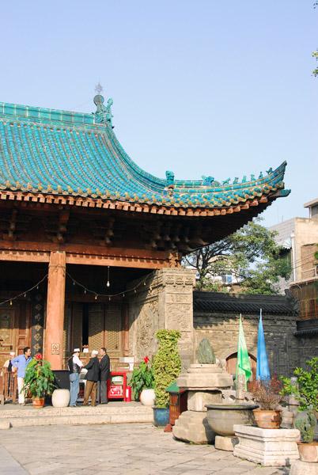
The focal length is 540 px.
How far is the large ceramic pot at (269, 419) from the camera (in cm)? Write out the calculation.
Edges: (254, 418), (282, 418)
Actual size ≈ 37.9 cm
Size in pixels = 282 - 254 = 28 px
Distance = focal length · actual size / size in pixels = 540 · 37.9 / 28 = 730.9 cm
